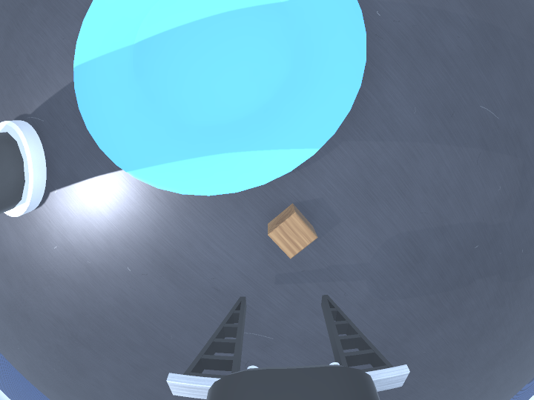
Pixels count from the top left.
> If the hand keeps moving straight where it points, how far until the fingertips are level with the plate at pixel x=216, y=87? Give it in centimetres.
About 2.9 cm.
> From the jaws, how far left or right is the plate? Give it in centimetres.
About 4.4 cm left.
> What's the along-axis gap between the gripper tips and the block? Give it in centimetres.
Looks like 0.6 cm.
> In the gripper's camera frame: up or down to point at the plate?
Up, toward the plate.
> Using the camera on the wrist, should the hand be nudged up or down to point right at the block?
It's up.
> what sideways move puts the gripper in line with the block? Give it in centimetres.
Close to 0.4 cm right.
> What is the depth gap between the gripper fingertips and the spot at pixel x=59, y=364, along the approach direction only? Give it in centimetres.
2.0 cm more.
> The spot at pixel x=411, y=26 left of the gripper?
No
